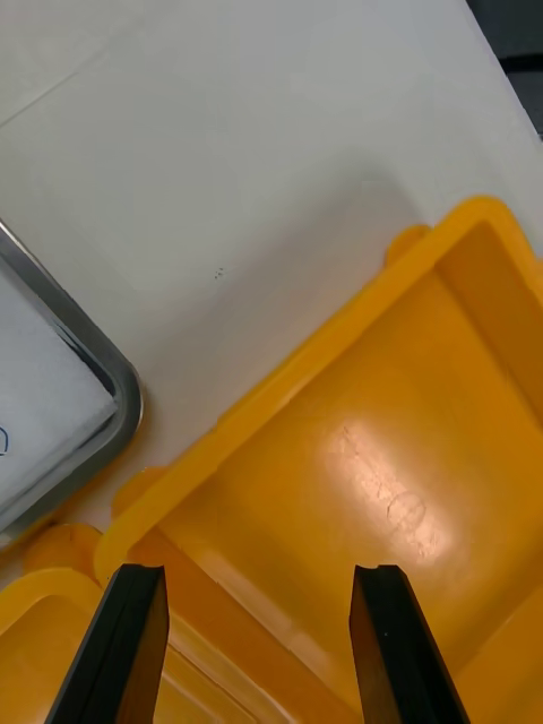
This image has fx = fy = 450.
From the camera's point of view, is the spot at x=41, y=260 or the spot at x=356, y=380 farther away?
the spot at x=356, y=380
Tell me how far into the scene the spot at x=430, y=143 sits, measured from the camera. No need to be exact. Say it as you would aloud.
thirty-two centimetres
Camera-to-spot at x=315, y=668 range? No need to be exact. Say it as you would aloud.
thirty-three centimetres
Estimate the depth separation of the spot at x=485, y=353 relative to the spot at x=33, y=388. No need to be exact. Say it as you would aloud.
eight centimetres
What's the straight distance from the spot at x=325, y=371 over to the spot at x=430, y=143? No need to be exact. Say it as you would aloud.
eighteen centimetres
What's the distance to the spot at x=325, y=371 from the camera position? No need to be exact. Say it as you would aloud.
thirty-one centimetres
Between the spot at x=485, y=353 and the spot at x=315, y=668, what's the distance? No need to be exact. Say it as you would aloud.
twenty-seven centimetres
